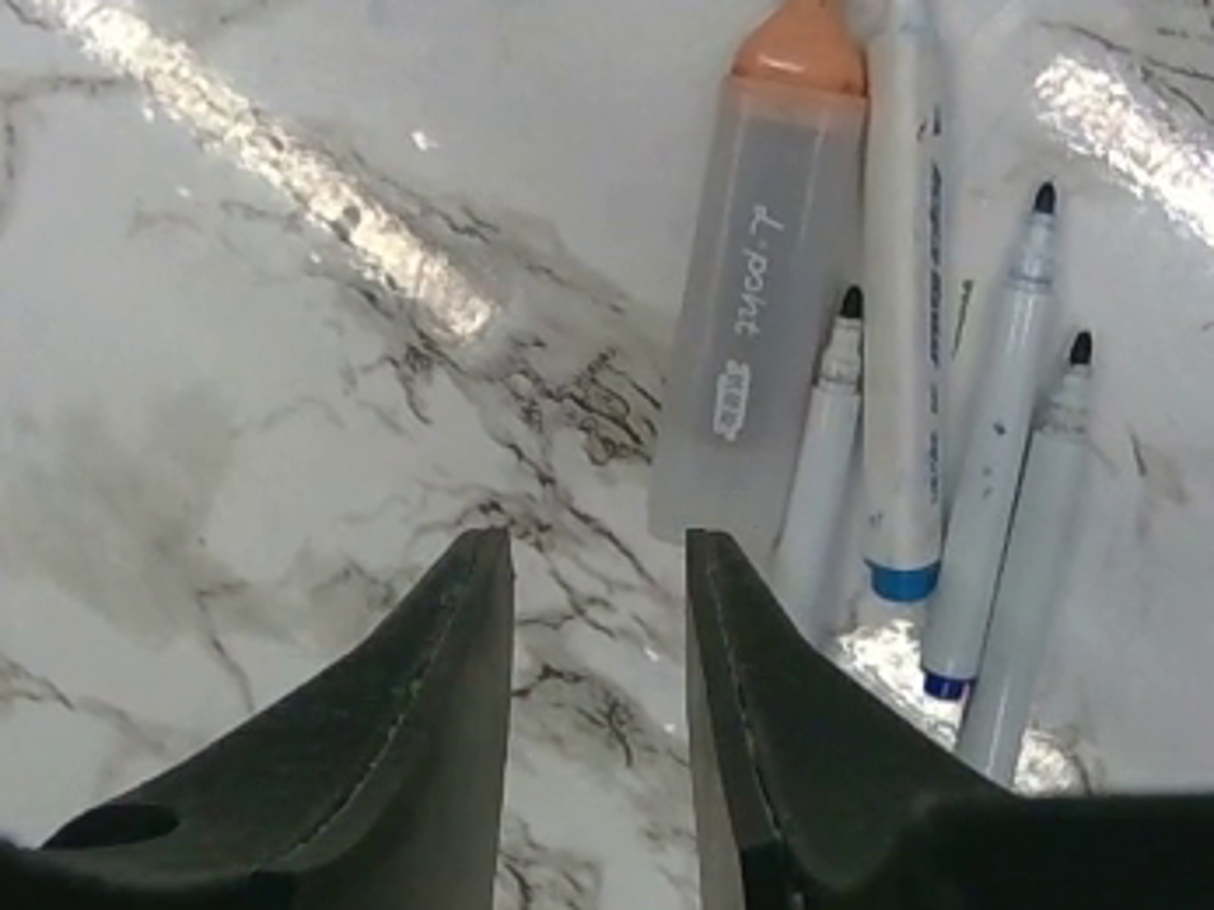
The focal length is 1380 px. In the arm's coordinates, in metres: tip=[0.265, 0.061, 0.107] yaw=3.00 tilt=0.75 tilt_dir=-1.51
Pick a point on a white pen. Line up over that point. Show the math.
White pen: at (981, 505)
Where the gripper would land: (708, 435)
Offset right in the image ≈ 0.044 m
Offset up in the image ≈ -0.013 m
Image right, in the arm's axes = (cos(yaw), sin(yaw)) = (cos(3.00), sin(3.00)) = (-0.990, 0.141)
Image up, in the arm's axes = (-sin(yaw), cos(yaw)) = (-0.141, -0.990)
Move = offset right · image right + offset up · image up = 0.044 · (-0.990, 0.141) + (-0.013) · (-0.141, -0.990) = (-0.042, 0.019) m
Target = tip + move = (0.265, 0.061) + (-0.042, 0.019) = (0.223, 0.080) m
Length of the move = √((-0.042)² + 0.019²) = 0.046 m
Lined up before moving (within 0.02 m)? 0.046 ≥ 0.02, so no
